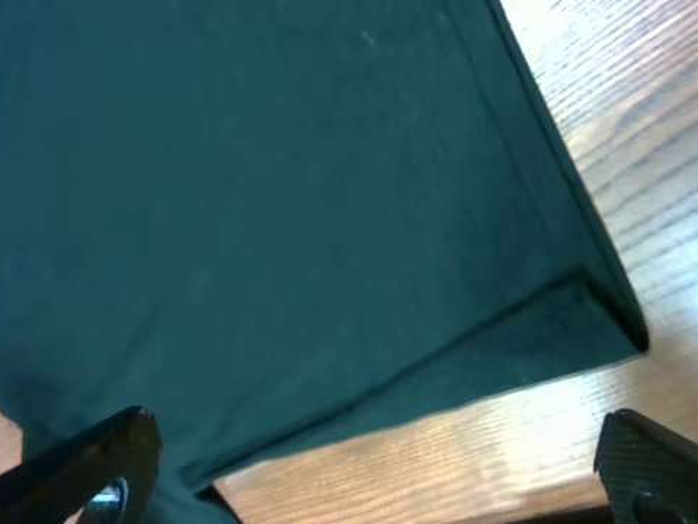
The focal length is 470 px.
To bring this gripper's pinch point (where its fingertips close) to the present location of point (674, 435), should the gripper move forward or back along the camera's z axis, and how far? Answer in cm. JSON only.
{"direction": "back", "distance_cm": 2.1}

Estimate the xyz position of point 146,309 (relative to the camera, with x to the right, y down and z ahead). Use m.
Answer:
(-0.157, 0.037, 0.377)

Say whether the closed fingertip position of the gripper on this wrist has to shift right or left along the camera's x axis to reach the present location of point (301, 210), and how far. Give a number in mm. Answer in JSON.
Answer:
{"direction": "left", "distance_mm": 33}

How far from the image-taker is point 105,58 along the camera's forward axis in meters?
0.290

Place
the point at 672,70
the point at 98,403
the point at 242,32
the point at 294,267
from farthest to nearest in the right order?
1. the point at 98,403
2. the point at 294,267
3. the point at 242,32
4. the point at 672,70

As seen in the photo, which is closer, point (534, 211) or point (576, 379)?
point (534, 211)

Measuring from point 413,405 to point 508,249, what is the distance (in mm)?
125

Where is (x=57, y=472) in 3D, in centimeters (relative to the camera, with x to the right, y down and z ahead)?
(-4.1, 3.0, 6.9)

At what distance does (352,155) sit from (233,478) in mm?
324

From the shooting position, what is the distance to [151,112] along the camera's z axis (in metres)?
0.293

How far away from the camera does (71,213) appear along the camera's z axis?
363mm

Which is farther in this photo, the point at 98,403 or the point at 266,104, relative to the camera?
the point at 98,403

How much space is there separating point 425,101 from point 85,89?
0.223 m

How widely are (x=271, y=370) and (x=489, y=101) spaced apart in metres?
0.237

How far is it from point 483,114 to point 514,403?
167 mm

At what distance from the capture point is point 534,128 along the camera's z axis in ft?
0.676

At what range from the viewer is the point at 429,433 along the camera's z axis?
309 millimetres

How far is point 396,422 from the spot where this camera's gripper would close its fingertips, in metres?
0.234

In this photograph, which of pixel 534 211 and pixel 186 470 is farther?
pixel 186 470

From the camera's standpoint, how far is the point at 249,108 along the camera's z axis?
26.3cm

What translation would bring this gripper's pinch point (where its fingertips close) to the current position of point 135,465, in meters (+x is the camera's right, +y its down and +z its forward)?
(-0.045, 0.003, -0.005)

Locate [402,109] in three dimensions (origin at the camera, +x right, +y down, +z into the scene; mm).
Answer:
(26, -74, 228)

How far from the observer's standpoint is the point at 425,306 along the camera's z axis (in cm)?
27.0

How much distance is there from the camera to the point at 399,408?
309 millimetres

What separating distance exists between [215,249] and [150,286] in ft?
0.259

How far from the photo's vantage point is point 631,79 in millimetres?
183

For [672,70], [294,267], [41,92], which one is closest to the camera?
[672,70]
